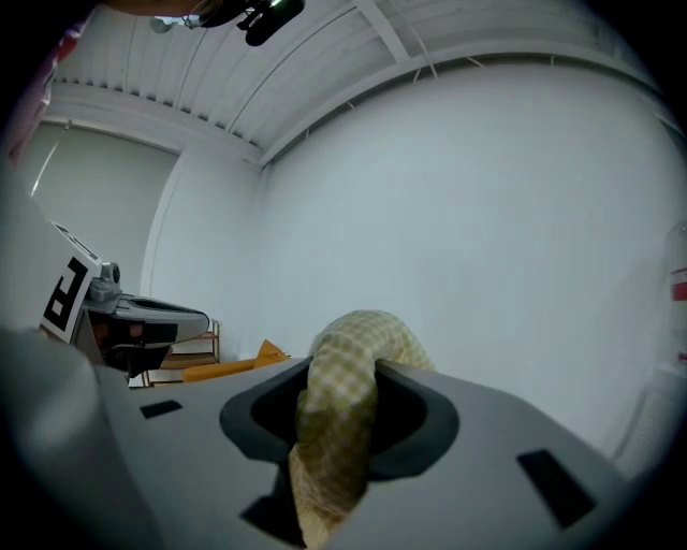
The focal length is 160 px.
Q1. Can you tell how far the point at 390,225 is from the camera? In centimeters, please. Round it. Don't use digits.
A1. Seventy-two centimetres.

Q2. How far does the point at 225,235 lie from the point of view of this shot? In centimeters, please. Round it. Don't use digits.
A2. One hundred forty centimetres.

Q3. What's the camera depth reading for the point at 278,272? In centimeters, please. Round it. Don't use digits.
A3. One hundred eighteen centimetres.

